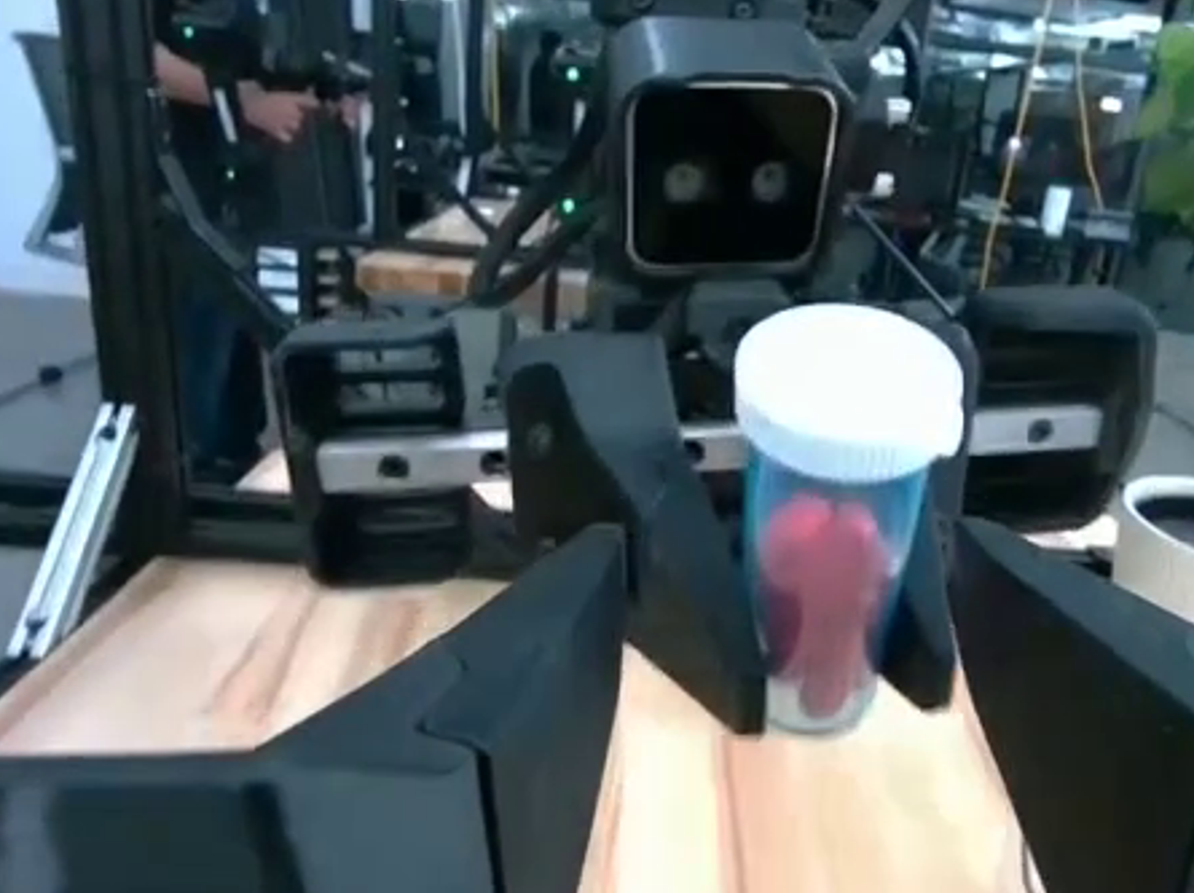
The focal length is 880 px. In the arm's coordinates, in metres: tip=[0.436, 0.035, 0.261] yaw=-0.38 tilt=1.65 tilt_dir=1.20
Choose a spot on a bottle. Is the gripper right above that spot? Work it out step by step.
Bottle: pixel (841, 545)
Going straight down, the gripper lands at: (804, 565)
Error right in the image ≈ 0.003 m
Error up in the image ≈ -0.003 m
Image right, in the arm's axes = (cos(yaw), sin(yaw)) = (cos(-0.38), sin(-0.38)) = (0.929, -0.371)
Image up, in the arm's axes = (-sin(yaw), cos(yaw)) = (0.371, 0.929)
Move = error right × image right + error up × image up = 0.003 × (0.929, -0.371) + (-0.003) × (0.371, 0.929) = (0.002, -0.004) m
Target = tip + move = (0.436, 0.035) + (0.002, -0.004) = (0.438, 0.031) m
Distance to move = √(0.002² + (-0.004)²) = 0.004 m
Lined up (within 0.02 m)? 0.004 < 0.02, so yes
